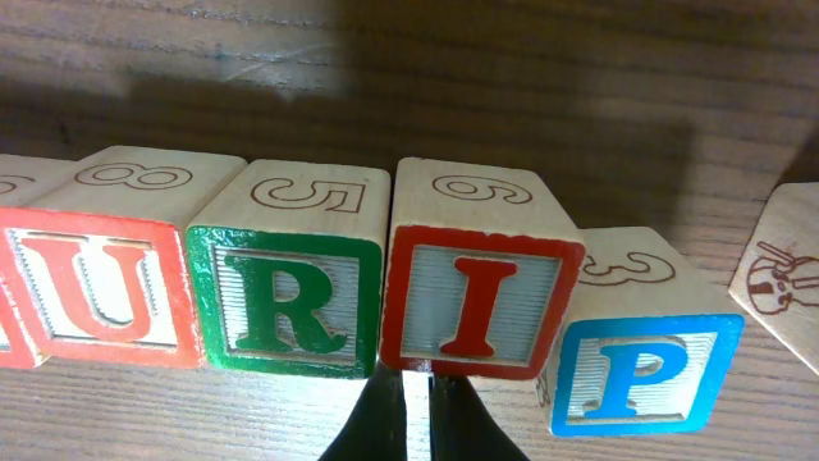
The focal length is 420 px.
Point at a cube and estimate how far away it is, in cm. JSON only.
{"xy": [488, 250], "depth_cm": 6.2}
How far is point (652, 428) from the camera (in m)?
0.079
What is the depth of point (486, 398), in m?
0.120
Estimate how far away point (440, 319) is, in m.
0.068
